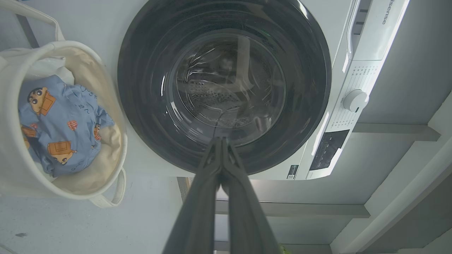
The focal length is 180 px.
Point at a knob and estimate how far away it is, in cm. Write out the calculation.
Pixel: (354, 101)
Edge pixels: (349, 111), (361, 90)
Apparent span = √((361 − 349)² + (111 − 90)²) = 24 px
Physical span ≈ 5.5 cm
Distance = focal length × physical span / apparent span = 180 × 5.5 / 24 = 41.2 cm
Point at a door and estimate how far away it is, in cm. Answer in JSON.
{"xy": [226, 84], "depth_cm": 46.5}
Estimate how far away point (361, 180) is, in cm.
181.9
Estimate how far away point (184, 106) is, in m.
0.494
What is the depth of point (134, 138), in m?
0.522
